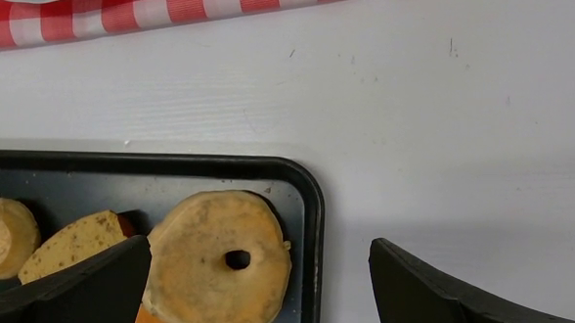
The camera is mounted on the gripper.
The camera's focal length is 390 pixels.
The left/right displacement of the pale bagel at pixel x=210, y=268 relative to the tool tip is 3.8 cm to the left.
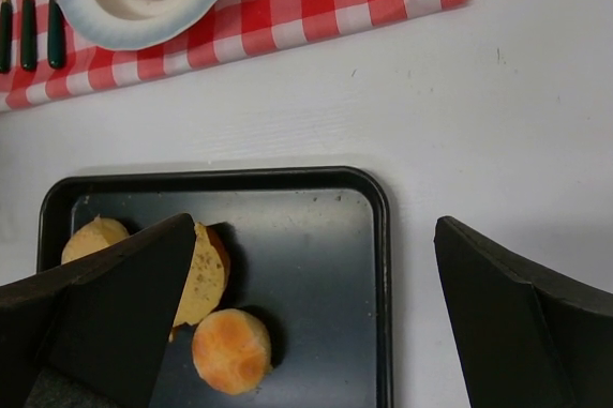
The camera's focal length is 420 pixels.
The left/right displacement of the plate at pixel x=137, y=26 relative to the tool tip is 16.9 cm to the left.
